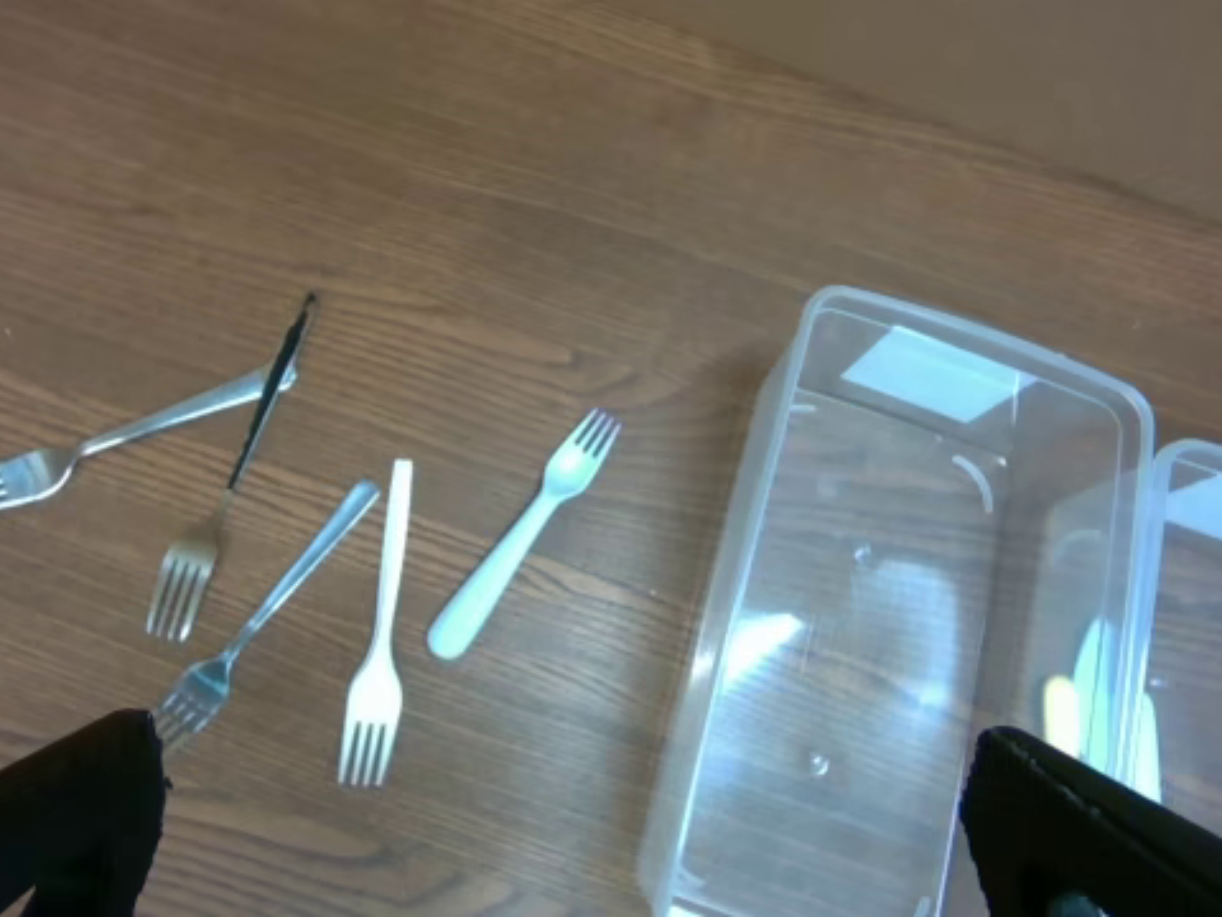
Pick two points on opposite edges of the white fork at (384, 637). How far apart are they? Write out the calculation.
Physical size ≈ 16.9 cm
Opposite edges: (362, 786), (411, 461)
Size in pixels = √((411 - 362)² + (786 - 461)²) = 329 px
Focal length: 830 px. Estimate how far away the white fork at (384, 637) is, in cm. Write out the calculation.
Distance from the camera = focal length × physical size / size in pixels = 830 × 16.9 / 329 = 42.6 cm
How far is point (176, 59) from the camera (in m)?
0.51
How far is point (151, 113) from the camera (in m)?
0.50
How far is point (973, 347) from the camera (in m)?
0.42
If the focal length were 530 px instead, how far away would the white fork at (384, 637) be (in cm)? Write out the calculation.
Distance from the camera = focal length × physical size / size in pixels = 530 × 16.9 / 329 = 27.2 cm
